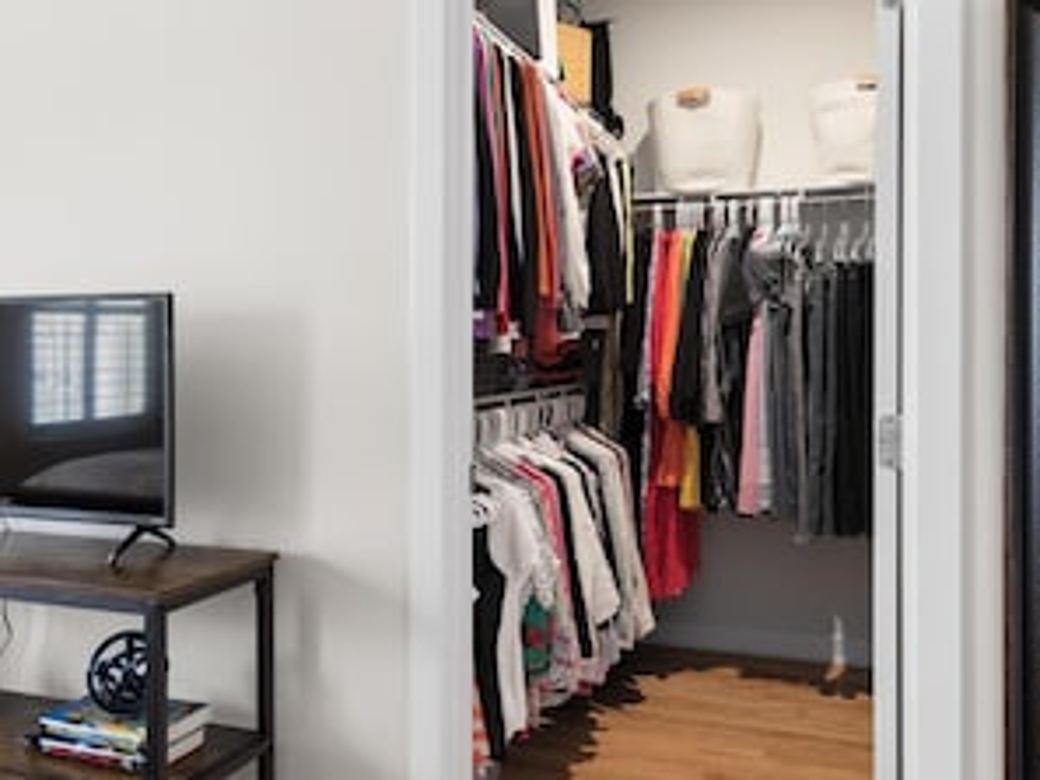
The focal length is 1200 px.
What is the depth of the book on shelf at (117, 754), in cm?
208.8
